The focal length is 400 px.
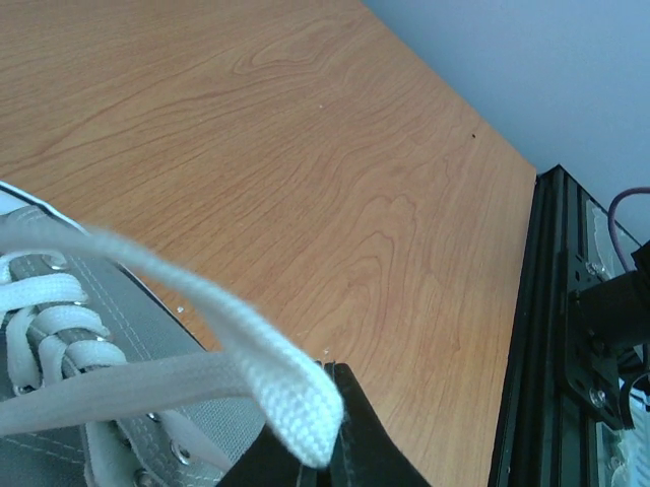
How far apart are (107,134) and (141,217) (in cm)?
5.9

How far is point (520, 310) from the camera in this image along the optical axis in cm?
36.3

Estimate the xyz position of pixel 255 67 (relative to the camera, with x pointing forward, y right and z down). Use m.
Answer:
(0.340, -0.057, -0.153)

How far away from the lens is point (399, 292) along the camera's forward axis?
288 mm

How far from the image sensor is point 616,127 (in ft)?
1.808

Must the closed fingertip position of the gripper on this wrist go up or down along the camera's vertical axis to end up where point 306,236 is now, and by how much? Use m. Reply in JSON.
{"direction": "up", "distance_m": 0.040}

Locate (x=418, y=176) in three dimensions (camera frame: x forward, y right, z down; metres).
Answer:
(0.387, 0.095, -0.068)

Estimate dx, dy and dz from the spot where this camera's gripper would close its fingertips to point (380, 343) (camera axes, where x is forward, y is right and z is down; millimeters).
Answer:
(160, 37, 28)

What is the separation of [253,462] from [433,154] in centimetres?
41.3

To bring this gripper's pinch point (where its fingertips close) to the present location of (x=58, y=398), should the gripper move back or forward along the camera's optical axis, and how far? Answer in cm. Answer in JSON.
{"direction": "forward", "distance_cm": 1.7}

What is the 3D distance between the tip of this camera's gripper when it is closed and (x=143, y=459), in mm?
62

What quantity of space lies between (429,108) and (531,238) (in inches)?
7.74

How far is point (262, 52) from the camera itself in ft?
1.172

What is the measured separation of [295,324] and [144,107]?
0.554 ft

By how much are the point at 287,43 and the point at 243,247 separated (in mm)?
249

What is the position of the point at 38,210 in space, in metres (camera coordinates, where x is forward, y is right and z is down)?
(0.155, -0.112, -0.014)

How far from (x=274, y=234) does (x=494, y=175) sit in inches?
13.28

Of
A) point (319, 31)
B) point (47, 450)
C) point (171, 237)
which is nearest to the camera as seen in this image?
point (47, 450)

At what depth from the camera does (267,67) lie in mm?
349

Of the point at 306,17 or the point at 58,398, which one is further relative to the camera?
the point at 306,17

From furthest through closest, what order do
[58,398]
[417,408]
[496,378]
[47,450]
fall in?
[496,378] → [417,408] → [47,450] → [58,398]

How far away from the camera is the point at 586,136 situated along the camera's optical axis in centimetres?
57.2

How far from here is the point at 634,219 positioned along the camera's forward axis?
0.607 m

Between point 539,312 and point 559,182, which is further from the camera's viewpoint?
point 559,182

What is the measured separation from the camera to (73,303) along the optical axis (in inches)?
5.15

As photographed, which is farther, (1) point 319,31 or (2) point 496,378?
(1) point 319,31

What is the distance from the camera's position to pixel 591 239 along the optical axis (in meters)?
0.529
